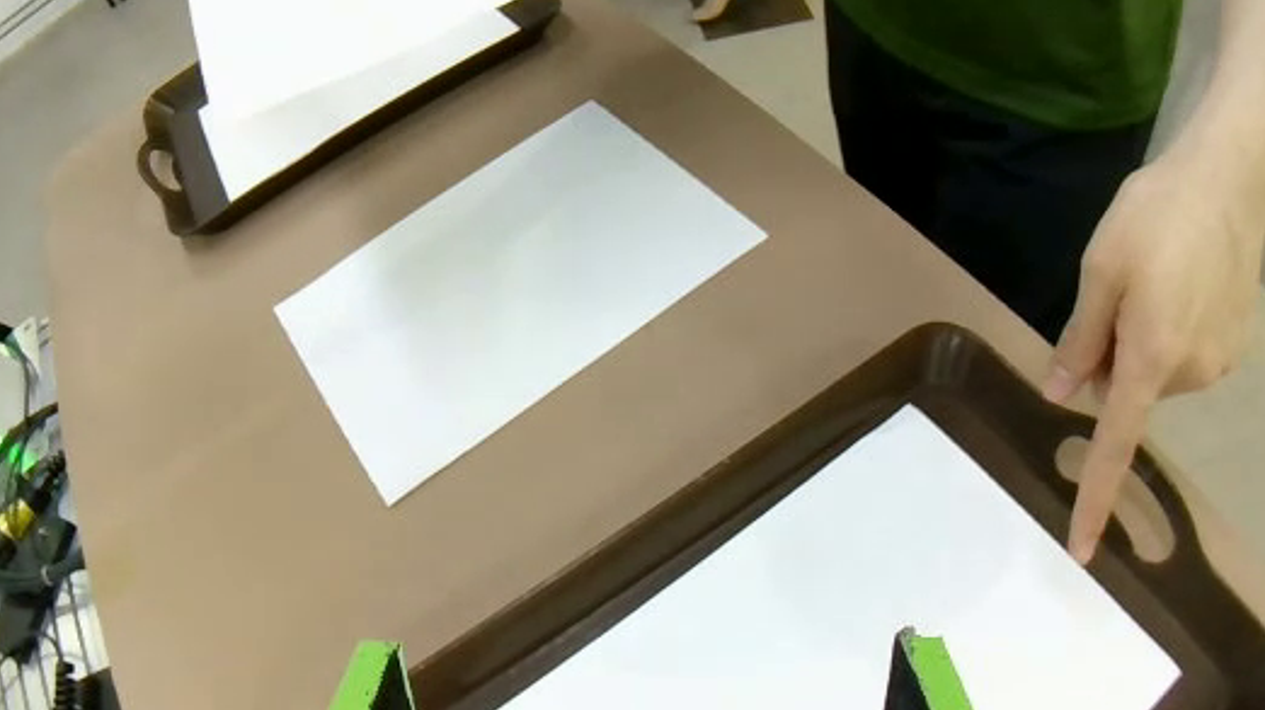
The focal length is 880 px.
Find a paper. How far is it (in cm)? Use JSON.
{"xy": [498, 291], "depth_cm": 57.8}
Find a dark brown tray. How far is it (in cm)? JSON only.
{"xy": [939, 367], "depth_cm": 46.9}
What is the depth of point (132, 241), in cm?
71.0
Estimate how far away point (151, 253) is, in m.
0.690
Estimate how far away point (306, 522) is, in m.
0.511
